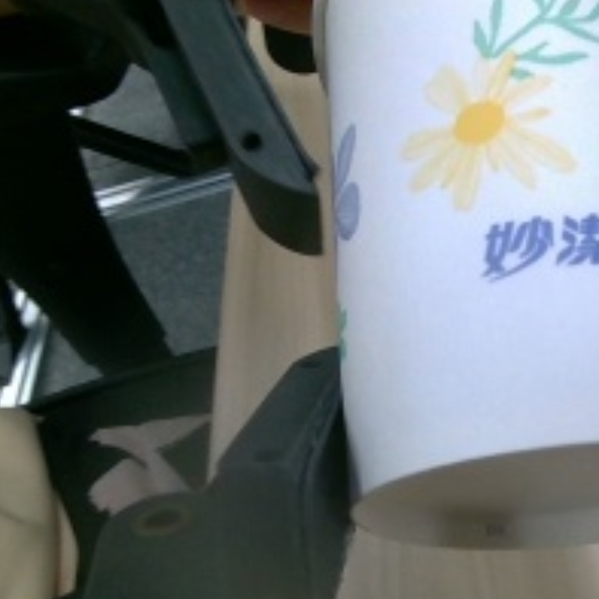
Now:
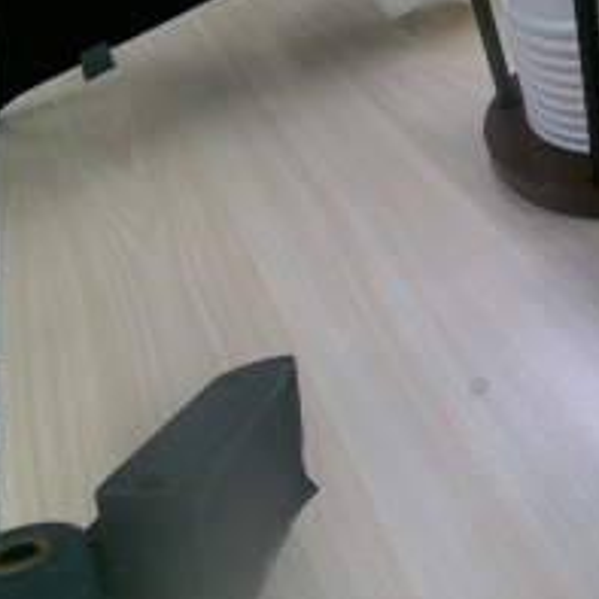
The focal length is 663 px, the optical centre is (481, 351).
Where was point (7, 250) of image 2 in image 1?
hidden
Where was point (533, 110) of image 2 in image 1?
out of view
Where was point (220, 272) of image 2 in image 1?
hidden
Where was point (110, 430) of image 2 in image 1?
hidden
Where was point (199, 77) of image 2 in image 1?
hidden
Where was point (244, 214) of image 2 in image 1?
hidden
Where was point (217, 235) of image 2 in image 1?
hidden
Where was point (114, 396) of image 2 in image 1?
hidden
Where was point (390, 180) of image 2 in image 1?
out of view
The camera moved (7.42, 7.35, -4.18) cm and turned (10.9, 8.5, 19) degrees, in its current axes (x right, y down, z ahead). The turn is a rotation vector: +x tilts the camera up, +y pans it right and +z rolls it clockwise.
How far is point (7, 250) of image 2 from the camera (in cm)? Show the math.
Same point in image 1: hidden, so can't triangulate
Depth ~ 31.2 cm
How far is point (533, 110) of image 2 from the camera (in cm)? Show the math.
Same point in image 1: out of view, so can't triangulate
Depth ~ 23.3 cm
